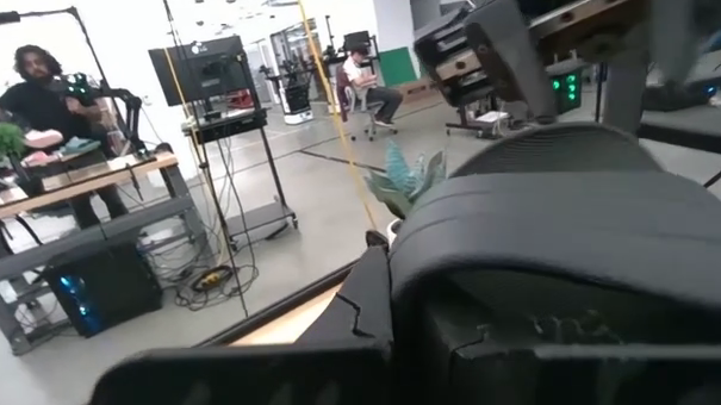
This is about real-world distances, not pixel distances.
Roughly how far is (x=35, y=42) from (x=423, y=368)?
3.457 m

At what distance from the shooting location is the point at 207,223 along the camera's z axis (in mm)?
2856

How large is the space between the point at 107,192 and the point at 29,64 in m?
0.931

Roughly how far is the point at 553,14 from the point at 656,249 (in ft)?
0.526

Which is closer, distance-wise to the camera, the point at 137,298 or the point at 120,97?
the point at 137,298

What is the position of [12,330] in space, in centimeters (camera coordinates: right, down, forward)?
(-199.1, 73.3, 220.3)

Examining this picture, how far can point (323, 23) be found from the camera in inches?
208.77

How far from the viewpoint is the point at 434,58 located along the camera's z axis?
0.738 feet

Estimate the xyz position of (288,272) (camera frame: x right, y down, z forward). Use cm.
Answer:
(-45.2, 44.1, 244.1)

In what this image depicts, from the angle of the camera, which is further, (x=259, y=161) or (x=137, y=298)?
(x=259, y=161)

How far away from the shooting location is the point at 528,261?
0.076 meters

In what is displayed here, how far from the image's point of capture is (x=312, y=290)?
0.704 metres

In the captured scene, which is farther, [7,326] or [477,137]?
[477,137]

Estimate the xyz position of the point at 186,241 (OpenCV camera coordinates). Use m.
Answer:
(-1.270, 0.283, 2.814)

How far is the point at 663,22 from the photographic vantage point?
0.530 ft

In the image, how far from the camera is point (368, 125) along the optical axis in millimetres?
5299

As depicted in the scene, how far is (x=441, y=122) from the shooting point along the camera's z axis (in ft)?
16.565

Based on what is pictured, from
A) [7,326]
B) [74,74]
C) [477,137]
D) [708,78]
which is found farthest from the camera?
[477,137]

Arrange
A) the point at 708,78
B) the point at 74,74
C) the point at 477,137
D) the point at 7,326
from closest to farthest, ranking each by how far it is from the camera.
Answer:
the point at 708,78 < the point at 7,326 < the point at 74,74 < the point at 477,137

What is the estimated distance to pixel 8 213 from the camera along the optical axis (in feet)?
6.785

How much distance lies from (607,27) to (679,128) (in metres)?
0.750

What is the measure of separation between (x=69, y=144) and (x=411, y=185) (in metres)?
2.723

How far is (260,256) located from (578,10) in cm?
268.6
